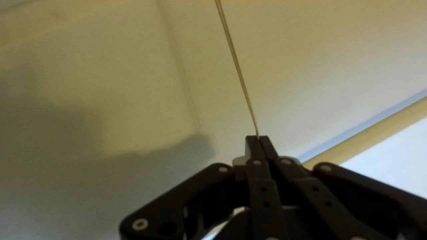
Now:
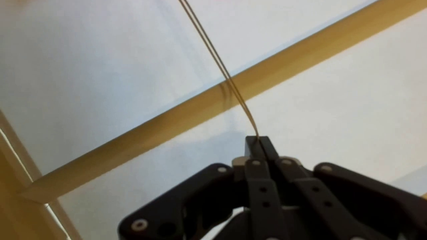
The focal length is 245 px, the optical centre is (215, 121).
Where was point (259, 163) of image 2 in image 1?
on the gripper
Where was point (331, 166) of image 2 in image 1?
on the gripper
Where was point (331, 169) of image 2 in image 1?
on the gripper
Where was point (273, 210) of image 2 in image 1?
on the gripper
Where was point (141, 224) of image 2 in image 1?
on the gripper
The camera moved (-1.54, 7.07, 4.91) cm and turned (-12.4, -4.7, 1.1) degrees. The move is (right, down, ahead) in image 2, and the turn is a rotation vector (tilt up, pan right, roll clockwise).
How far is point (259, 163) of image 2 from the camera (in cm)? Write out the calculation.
Match in image 1: it moves with the camera, so can't triangulate
Depth by eye ≈ 12.5 cm
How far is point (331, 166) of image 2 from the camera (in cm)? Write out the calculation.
Match in image 1: it moves with the camera, so can't triangulate
Depth by eye ≈ 12.0 cm
